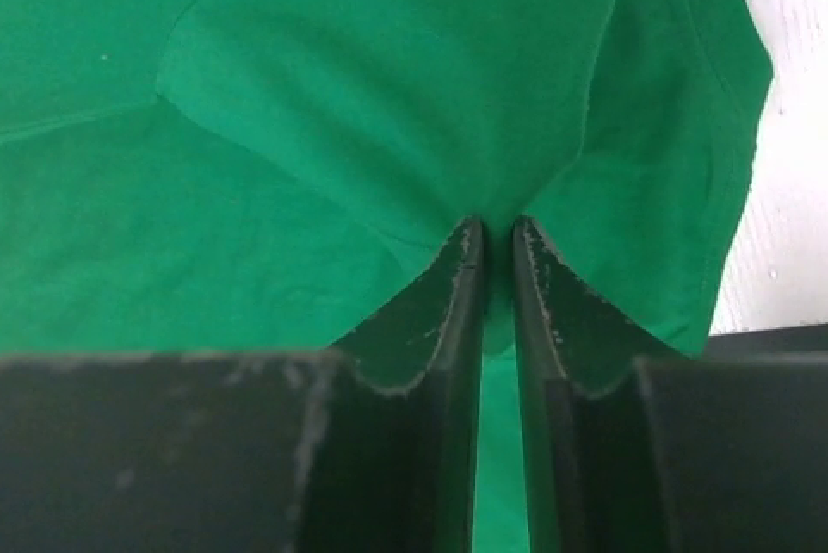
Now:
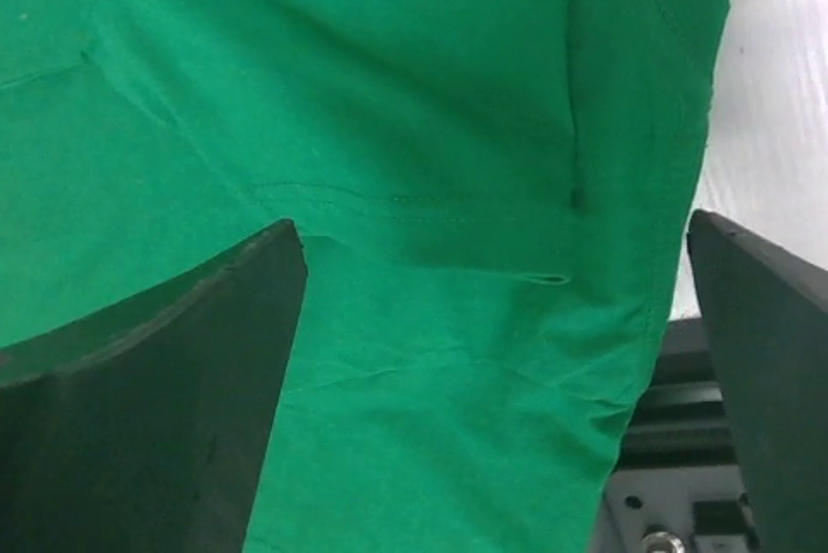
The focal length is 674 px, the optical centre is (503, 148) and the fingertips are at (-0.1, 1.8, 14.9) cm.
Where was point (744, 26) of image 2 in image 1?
[785, 93]
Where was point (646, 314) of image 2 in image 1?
[691, 330]
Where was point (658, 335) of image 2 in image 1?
[699, 347]
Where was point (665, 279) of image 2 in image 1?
[709, 301]
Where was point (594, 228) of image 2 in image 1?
[655, 259]
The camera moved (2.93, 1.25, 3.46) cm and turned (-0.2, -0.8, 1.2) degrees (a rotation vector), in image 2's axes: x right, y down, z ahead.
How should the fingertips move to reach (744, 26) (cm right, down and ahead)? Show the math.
Match in image 1: (785, 93)
Lens distortion: small
Corrected for the turn = (785, 93) rotated by (0.2, 0.8, -1.2) degrees = (795, 84)
Disparity in y = 84 - 26 = 58 px
Pixels from centre = 84 - 148 = -64 px
Depth = (focal length * move down - pixels from centre * move ahead) / disparity = (674 * 1.25 - (-64) * 3.46) / 58 = (842.5 - (-221.44)) / 58 = 1063.94 / 58 = 18.3 cm
Right of the camera = (x - centre x) * depth / focal length = (744 - 503) * 18.3 / 674 = 6.5 cm
Down from the camera = (y - centre y) * depth / focal length = (26 - 148) * 18.3 / 674 = -3.3 cm
Offset = (right, down, depth) - fingertips = (6.5, -3.3, 18.3) - (-0.1, 1.8, 14.9) = (6.6, -5.1, 3.4) cm
Would the fingertips close on that exact spot? no
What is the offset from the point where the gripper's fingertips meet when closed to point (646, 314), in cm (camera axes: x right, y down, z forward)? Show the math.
Match in image 1: (691, 330)
Lens distortion: small
Corrected for the turn = (691, 330) rotated by (0.2, 0.8, -1.2) degrees = (705, 324)
Disparity in x = 705 - 646 = 59 px
Pixels from centre = 705 - 503 = 202 px
Depth = (focal length * move right - pixels from centre * move ahead) / disparity = (674 * 2.93 - 202 * 3.46) / 59 = (1974.82 - 698.92) / 59 = 1275.9 / 59 = 21.6 cm
Right of the camera = (x - centre x) * depth / focal length = (646 - 503) * 21.6 / 674 = 4.6 cm
Down from the camera = (y - centre y) * depth / focal length = (314 - 148) * 21.6 / 674 = 5.3 cm
Offset = (right, down, depth) - fingertips = (4.6, 5.3, 21.6) - (-0.1, 1.8, 14.9) = (4.7, 3.5, 6.7) cm
Would the fingertips close on that exact spot? no
